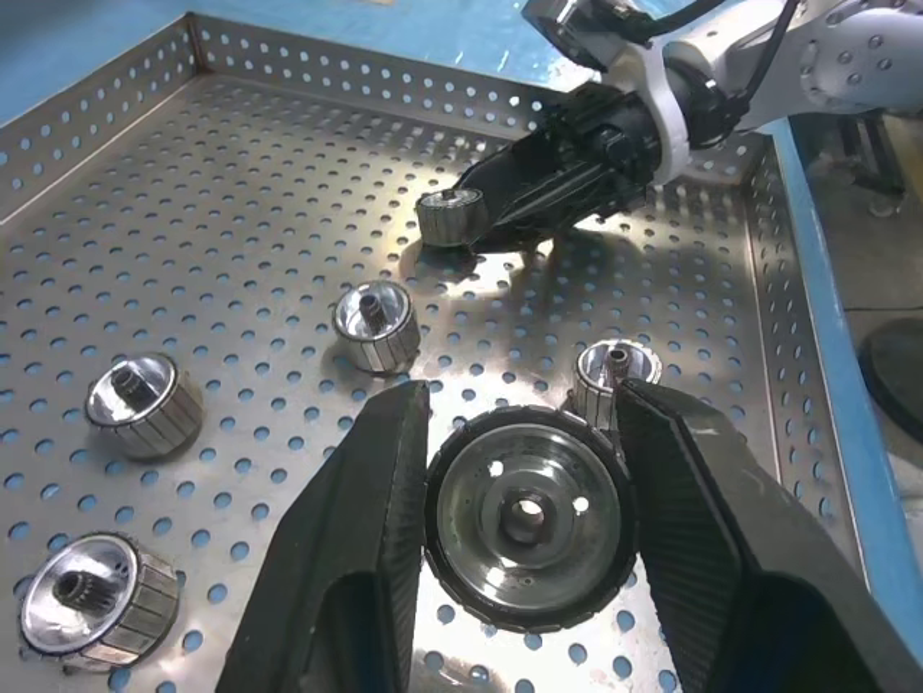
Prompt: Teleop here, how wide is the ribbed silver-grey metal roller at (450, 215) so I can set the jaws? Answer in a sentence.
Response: Measured across, the ribbed silver-grey metal roller at (450, 215) comes to 35 mm.

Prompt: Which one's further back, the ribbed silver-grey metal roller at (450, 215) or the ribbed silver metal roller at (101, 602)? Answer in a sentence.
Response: Of the pair the ribbed silver-grey metal roller at (450, 215) and the ribbed silver metal roller at (101, 602), the one farther out is the ribbed silver-grey metal roller.

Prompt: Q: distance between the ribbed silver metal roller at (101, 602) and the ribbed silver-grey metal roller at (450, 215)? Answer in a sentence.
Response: The distance from the ribbed silver metal roller at (101, 602) to the ribbed silver-grey metal roller at (450, 215) is 214 mm.

